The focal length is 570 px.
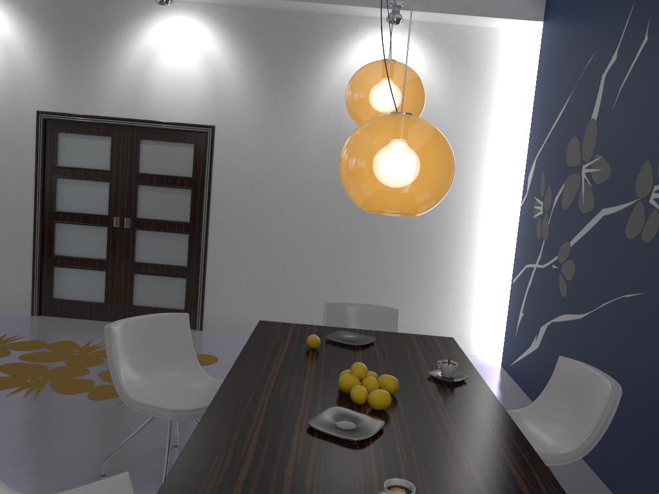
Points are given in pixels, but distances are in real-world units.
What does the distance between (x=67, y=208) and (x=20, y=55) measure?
1.53 meters

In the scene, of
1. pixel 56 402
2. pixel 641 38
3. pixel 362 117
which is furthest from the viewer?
pixel 56 402

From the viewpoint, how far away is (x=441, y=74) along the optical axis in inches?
216

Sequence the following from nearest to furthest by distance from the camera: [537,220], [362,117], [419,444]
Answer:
[419,444] < [362,117] < [537,220]

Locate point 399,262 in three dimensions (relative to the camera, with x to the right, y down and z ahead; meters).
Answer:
(0.70, 0.15, 5.70)

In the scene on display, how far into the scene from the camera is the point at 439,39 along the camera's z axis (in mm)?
5451

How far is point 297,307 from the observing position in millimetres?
5770

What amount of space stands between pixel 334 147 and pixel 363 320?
7.39ft

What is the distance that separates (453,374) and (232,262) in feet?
11.7

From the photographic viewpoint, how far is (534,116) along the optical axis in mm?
5146

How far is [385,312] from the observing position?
152 inches

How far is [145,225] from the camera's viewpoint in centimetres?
573

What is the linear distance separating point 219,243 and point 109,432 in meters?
2.56

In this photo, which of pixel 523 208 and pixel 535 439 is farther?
pixel 523 208

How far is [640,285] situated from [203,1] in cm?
447

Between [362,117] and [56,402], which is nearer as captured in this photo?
[362,117]

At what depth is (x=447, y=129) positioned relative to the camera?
18.2 feet

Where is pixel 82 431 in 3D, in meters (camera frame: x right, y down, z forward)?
(-1.49, 1.11, 3.43)

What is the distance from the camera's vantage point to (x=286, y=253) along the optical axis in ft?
18.7

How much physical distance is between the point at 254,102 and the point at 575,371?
3.88 metres

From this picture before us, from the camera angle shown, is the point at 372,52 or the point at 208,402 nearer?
the point at 208,402

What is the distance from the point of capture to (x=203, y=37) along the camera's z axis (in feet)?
18.0

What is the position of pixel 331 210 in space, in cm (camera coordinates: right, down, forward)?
(2, -37, 565)
